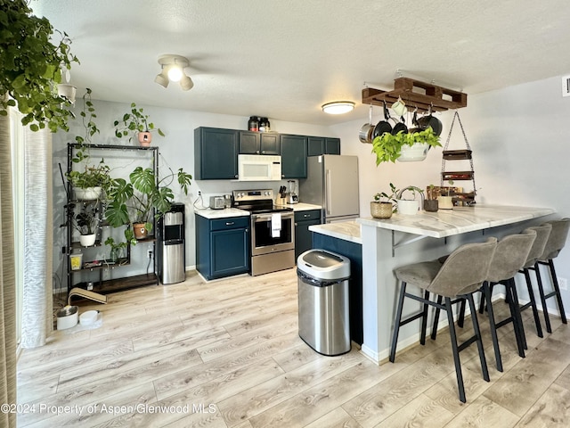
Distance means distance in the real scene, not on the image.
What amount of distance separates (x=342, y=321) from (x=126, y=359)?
1.68 metres

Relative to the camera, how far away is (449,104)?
2912 mm

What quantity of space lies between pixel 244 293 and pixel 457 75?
3.17 metres

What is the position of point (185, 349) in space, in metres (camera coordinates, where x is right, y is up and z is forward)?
(-0.80, -1.10, 2.38)

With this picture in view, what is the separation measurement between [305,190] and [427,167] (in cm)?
199

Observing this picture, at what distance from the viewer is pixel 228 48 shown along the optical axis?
2217 mm

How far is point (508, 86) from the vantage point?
307cm

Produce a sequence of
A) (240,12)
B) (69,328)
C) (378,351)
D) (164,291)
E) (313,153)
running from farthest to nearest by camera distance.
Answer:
(313,153) > (164,291) > (69,328) > (378,351) > (240,12)

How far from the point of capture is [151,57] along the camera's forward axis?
237 centimetres

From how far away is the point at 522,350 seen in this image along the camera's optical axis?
7.31 ft

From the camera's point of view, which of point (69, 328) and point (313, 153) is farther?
point (313, 153)

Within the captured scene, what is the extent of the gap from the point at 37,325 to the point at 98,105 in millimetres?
2580

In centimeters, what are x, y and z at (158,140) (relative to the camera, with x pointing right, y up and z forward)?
(-173, 101, 404)

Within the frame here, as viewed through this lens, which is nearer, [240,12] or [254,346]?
[240,12]

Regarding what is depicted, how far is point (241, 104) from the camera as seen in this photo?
12.7 feet

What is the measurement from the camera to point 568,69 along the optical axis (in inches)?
104

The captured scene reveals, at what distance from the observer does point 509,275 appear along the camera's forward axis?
219 cm

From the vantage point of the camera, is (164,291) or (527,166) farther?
(164,291)

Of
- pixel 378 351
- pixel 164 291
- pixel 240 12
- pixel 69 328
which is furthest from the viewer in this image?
pixel 164 291

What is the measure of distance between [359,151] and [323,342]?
11.5ft

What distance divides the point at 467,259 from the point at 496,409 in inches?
34.8

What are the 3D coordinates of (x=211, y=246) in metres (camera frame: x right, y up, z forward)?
(-0.95, -0.42, 3.81)

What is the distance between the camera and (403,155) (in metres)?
2.14
